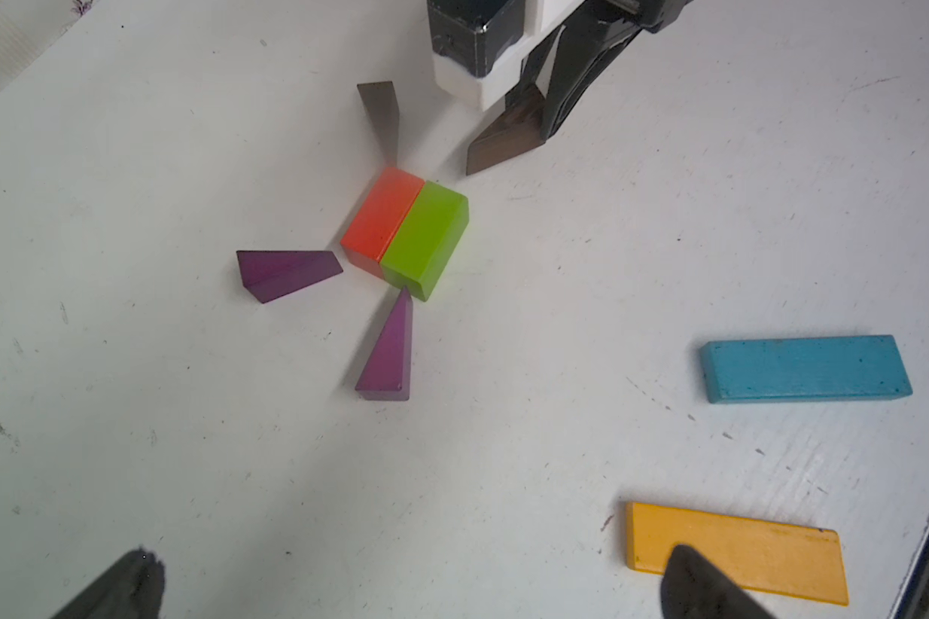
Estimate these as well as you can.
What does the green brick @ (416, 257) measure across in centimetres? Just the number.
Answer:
3.5
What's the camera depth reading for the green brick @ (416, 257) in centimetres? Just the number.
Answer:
30.1
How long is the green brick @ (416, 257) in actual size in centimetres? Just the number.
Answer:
6.3
